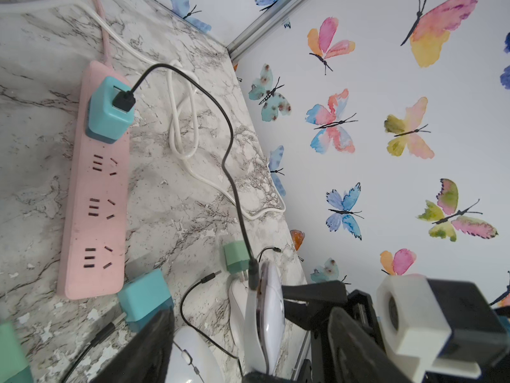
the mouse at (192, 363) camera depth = 0.239 m.
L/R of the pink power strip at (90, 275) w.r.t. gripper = Left.
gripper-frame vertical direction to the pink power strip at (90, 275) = Down.
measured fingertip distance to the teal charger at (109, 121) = 0.192 m.
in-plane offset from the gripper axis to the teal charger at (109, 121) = 0.123 m to the left, then 0.056 m up.
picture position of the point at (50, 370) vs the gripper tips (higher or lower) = Lower.
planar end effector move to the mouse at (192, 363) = 0.062 m to the left, then 0.176 m down.
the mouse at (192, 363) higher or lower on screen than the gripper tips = Lower.
